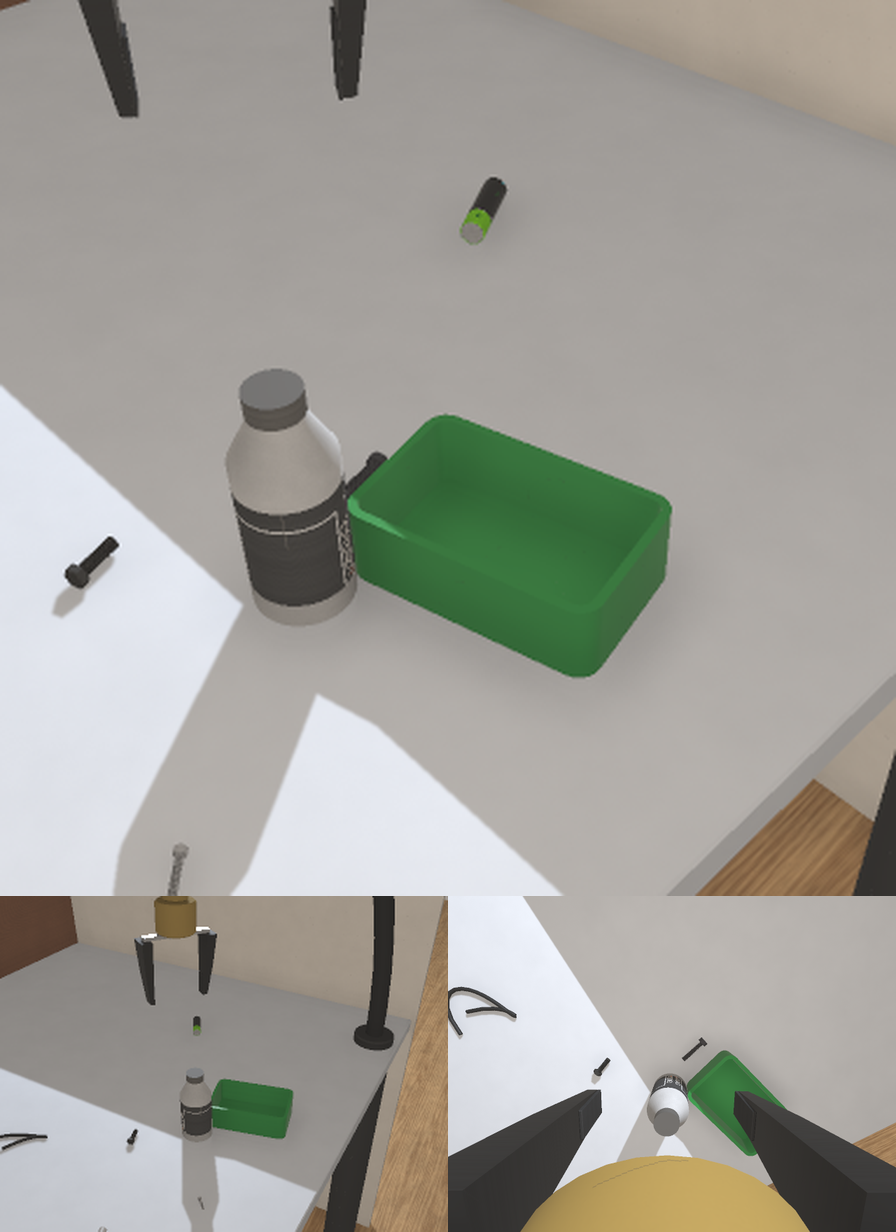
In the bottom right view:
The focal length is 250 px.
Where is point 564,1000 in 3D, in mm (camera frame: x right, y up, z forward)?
(-168, 100, 387)

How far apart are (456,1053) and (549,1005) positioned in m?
0.179

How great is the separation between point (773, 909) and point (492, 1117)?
557 millimetres

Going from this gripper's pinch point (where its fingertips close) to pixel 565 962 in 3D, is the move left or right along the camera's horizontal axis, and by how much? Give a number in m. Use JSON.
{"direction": "left", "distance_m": 0.158}

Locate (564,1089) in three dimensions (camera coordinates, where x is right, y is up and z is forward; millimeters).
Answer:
(-181, -42, 417)

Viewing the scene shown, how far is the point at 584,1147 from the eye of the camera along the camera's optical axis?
17.24 inches

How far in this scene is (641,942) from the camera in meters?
0.367

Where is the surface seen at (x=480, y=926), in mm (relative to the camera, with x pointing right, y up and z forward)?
(-283, 203, 368)

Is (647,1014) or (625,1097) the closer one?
(647,1014)

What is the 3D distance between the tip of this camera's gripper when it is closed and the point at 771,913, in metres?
0.339

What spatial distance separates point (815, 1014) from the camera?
0.382 metres

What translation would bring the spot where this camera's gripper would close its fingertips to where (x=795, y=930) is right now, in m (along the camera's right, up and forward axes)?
(0.181, 0.218, 0.195)

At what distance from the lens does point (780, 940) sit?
36.2cm

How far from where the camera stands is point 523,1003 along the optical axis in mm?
390

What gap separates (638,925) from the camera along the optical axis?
363 mm

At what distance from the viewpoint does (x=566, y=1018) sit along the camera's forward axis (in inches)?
15.45

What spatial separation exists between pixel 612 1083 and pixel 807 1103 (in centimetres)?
32.4

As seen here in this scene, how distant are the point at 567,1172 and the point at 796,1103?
416 mm

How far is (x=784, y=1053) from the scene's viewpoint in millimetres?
396

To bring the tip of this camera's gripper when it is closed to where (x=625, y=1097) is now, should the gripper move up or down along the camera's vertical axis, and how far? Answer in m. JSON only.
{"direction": "down", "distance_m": 0.031}

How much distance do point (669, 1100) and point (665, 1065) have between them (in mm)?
107

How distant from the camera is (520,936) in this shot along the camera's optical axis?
37.0cm

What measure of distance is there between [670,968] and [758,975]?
5.22 inches
